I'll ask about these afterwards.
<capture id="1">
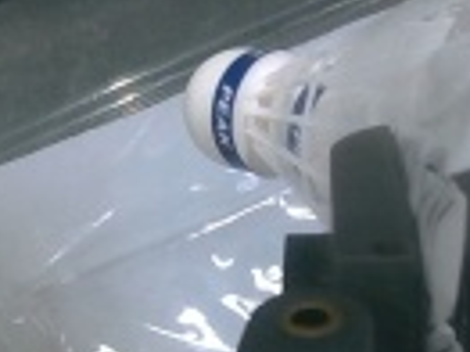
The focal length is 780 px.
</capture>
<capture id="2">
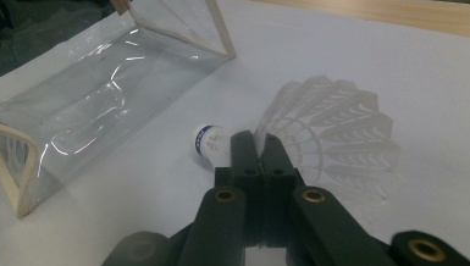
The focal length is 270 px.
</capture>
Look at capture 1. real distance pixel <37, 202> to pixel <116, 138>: 0.058 m
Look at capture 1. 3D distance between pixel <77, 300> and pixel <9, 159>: 0.106 m
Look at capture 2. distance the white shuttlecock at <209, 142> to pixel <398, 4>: 0.317 m
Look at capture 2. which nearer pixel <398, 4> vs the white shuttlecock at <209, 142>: The white shuttlecock at <209, 142>
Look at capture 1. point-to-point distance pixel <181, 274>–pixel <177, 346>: 0.040 m
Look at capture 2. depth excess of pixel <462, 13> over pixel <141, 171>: 0.085 m
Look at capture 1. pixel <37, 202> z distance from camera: 0.452 m
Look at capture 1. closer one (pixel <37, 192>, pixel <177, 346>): Pixel <177, 346>
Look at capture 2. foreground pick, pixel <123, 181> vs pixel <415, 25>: Pixel <123, 181>
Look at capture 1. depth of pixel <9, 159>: 0.471 m
